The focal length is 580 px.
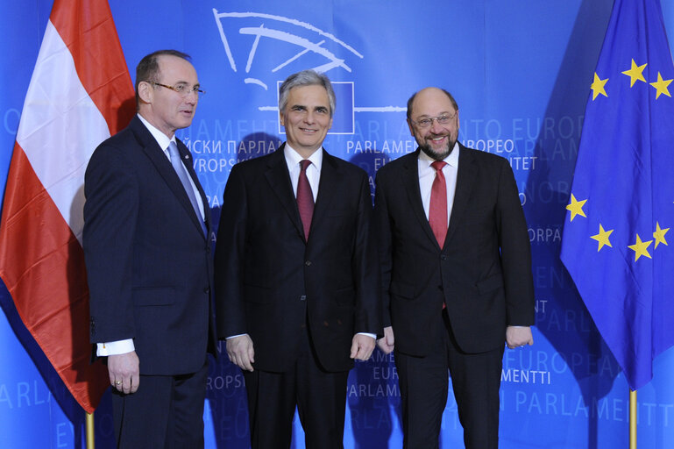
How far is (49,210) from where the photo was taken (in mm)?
2609

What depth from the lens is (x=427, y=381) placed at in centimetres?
246

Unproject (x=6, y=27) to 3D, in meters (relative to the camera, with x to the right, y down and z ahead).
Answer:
(-1.65, -0.98, 2.90)

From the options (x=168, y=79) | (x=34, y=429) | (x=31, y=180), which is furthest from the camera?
(x=34, y=429)

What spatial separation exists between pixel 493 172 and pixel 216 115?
166 cm

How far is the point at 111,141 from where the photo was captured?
6.37 ft

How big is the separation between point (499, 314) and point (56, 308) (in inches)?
76.3

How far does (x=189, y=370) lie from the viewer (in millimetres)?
2051

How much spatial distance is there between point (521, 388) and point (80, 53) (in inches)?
117

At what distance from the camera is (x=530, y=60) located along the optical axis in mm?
3328

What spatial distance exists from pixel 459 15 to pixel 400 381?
2116mm

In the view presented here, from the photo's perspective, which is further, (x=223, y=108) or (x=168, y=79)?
(x=223, y=108)

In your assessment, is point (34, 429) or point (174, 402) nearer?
point (174, 402)

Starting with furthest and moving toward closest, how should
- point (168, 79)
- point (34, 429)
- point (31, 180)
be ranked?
point (34, 429) → point (31, 180) → point (168, 79)

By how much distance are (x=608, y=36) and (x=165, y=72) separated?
2170 mm

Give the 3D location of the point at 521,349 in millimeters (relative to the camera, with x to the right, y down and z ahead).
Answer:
(1091, 737, 3424)

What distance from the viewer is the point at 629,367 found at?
9.42 feet

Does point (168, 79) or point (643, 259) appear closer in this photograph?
point (168, 79)

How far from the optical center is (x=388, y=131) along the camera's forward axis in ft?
11.2

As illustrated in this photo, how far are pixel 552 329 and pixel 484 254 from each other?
1.25 metres

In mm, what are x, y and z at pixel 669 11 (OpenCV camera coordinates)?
(1795, -1149, 3137)

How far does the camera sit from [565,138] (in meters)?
3.32

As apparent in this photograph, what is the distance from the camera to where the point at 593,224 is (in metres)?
2.92
